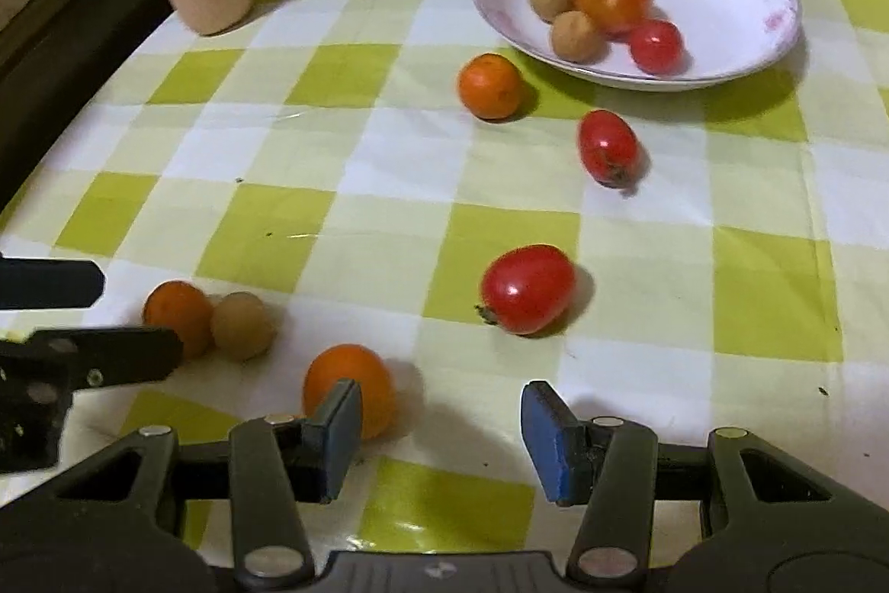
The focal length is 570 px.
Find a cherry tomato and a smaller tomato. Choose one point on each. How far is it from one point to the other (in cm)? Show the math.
Cherry tomato: at (530, 284), depth ≈ 19.5 cm
Smaller tomato: at (656, 46), depth ≈ 24.6 cm
Offset in the image plane ≈ 13.3 cm
Depth offset = 24.6 - 19.5 = 5.1 cm
Total distance = √(offset in the image plane² + depth offset²) = √(13.3² + 5.1²) = 14.2 cm
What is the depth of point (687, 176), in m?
0.23
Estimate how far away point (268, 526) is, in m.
0.06
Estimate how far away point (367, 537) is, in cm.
17.7
